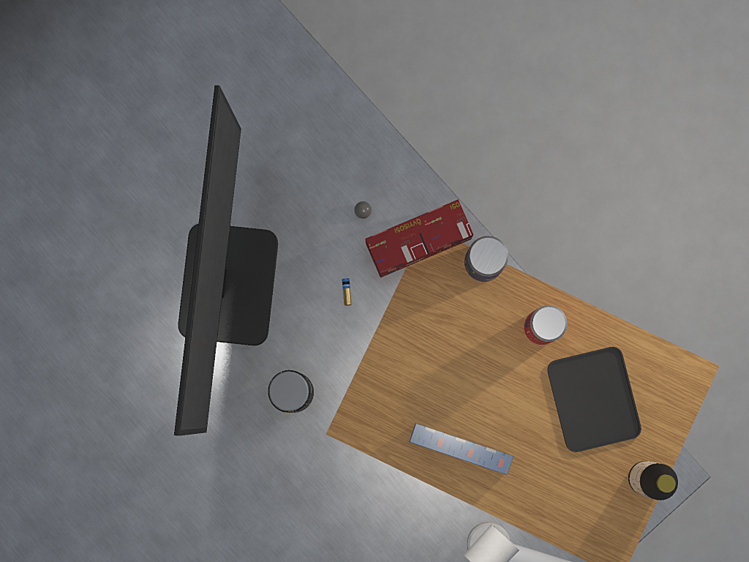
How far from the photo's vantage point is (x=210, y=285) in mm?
2353

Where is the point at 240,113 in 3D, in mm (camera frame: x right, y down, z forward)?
(-256, -320, 2677)

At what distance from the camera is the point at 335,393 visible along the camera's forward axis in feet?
8.618

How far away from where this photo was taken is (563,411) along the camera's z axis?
2616 millimetres

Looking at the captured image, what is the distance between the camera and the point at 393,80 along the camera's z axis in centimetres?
343.9

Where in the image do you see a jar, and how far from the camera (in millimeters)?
(290, 391), 2476 millimeters

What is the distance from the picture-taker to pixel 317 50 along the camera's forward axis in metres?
2.687

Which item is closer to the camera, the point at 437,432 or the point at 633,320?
the point at 437,432

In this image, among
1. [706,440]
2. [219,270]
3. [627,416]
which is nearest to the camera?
[219,270]

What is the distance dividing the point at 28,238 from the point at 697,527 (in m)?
1.709

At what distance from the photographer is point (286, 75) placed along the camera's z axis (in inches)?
105.64

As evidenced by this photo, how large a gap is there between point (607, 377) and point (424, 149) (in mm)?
995

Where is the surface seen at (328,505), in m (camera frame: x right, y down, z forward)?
(-0.086, 0.416, 2.608)

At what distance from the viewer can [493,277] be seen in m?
2.584

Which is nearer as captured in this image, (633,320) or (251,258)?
(251,258)

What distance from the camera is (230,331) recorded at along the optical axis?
8.624 ft

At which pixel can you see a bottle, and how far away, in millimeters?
(653, 480), 2441 millimeters

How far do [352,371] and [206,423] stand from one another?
30.2 cm

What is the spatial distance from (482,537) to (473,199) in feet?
4.395
